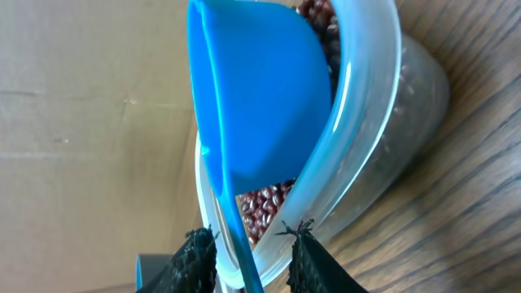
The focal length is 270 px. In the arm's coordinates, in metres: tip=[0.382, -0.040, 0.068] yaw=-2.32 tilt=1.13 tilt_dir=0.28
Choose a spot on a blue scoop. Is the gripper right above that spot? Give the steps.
Blue scoop: pixel (261, 88)
Where the gripper would land: (268, 240)
Offset right in the picture ≈ 0.006 m, ignoring height (the point only appears left of the landing spot because of the viewpoint)
Offset up in the picture ≈ 0.054 m
Picture right, in the arm's axes = (cos(yaw), sin(yaw)) = (cos(-2.32), sin(-2.32)) = (-0.681, -0.732)
Picture up, in the arm's axes = (-sin(yaw), cos(yaw)) = (0.732, -0.681)
Move = offset right × picture right + offset up × picture up = 0.006 × (-0.681, -0.732) + 0.054 × (0.732, -0.681) = (0.035, -0.041) m
Goal = tip + move = (0.382, -0.040) + (0.035, -0.041) = (0.417, -0.081) m
Length of the move = √(0.035² + (-0.041)²) = 0.054 m
Lined up (within 0.02 m)? 0.054 ≥ 0.02, so no
